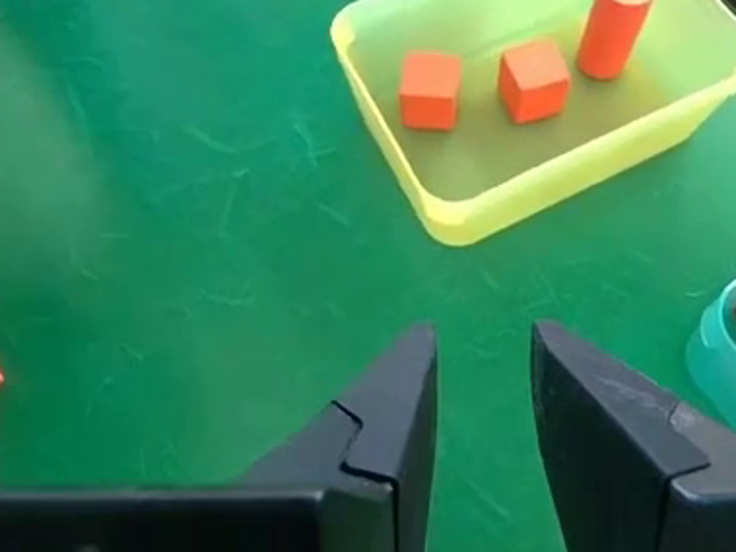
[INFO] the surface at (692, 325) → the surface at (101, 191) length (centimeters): 33.9
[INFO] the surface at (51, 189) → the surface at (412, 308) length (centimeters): 22.3
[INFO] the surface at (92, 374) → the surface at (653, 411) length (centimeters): 32.6
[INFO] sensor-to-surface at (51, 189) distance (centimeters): 38.4
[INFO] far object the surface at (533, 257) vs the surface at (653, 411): surface at (533, 257)
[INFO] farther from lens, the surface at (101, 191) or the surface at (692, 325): surface at (101, 191)
